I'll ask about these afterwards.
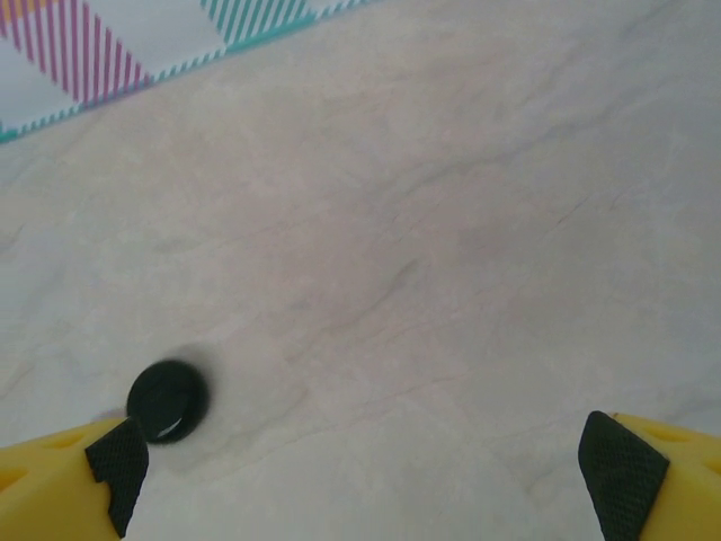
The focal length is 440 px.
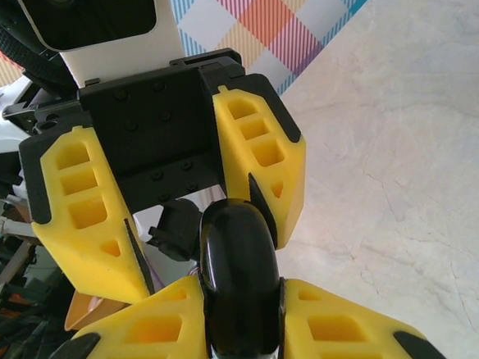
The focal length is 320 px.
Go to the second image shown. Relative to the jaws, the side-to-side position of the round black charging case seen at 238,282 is 0.2 centimeters to the left.
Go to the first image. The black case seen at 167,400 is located 19.5 centimeters from the end effector's fingertips.
